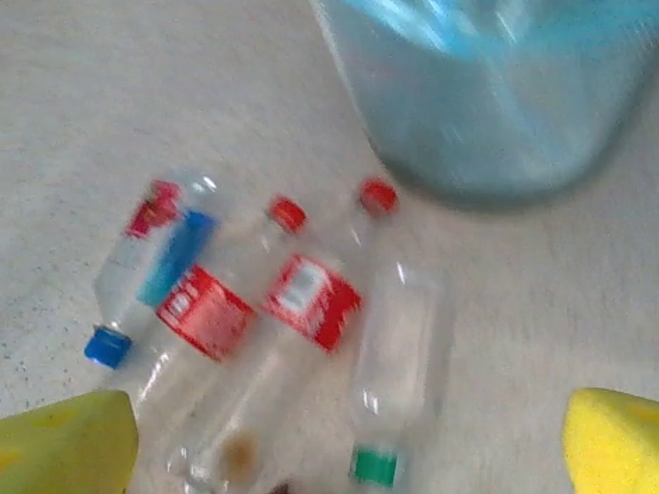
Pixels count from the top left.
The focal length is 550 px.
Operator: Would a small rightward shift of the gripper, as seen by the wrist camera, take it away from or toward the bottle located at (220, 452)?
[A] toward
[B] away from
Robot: [B]
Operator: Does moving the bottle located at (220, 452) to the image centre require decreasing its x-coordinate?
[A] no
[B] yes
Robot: [A]
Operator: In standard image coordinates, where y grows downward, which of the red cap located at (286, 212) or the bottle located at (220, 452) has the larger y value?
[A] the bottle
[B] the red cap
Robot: [A]
